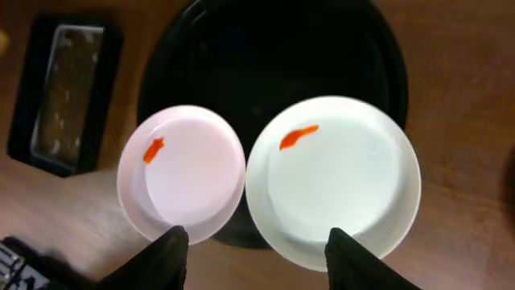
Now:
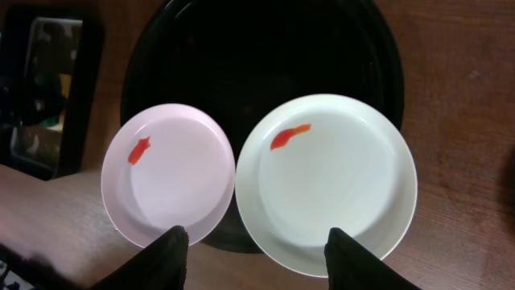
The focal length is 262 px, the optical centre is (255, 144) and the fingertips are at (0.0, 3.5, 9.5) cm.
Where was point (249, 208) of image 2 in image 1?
[259, 205]
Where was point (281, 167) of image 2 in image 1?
[289, 166]
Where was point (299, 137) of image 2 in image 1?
[307, 138]
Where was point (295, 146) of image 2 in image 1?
[303, 146]
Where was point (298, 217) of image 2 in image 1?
[306, 214]
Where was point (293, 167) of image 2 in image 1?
[301, 167]
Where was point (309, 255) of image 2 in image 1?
[316, 251]
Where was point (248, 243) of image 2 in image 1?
[256, 239]
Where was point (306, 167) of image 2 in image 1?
[314, 167]
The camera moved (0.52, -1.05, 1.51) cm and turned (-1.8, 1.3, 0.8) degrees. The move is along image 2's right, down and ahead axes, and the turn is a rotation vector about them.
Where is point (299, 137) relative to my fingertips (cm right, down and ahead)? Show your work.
Same point in image 1: (307, 138)
Lens distortion: small
With the camera's turn undone = (307, 138) rotated by (1.8, -1.3, -0.8) degrees = (301, 129)
Disparity in y = 129 - 137 = -8 px, too small to triangulate
Depth ~ 30.8 cm
Right of the camera = (x - centre x) * depth / focal length = (299 - 255) * 30.8 / 262 = 5.2 cm
Down from the camera = (y - centre y) * depth / focal length = (137 - 144) * 30.8 / 262 = -0.8 cm
Offset = (right, down, depth) - fingertips = (5.2, -0.8, 30.8) - (0.0, 3.5, 9.5) = (5.2, -4.3, 21.3) cm
Between the fingers? no
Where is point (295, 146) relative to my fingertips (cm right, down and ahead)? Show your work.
Same point in image 1: (303, 146)
Lens distortion: small
With the camera's turn undone = (303, 146) rotated by (1.8, -1.3, -0.8) degrees = (297, 137)
Disparity in y = 137 - 146 = -9 px, too small to triangulate
Depth ~ 30.9 cm
Right of the camera = (x - centre x) * depth / focal length = (295 - 255) * 30.9 / 262 = 4.7 cm
Down from the camera = (y - centre y) * depth / focal length = (146 - 144) * 30.9 / 262 = 0.2 cm
Offset = (right, down, depth) - fingertips = (4.7, 0.2, 30.9) - (0.0, 3.5, 9.5) = (4.7, -3.3, 21.4) cm
Between the fingers? no
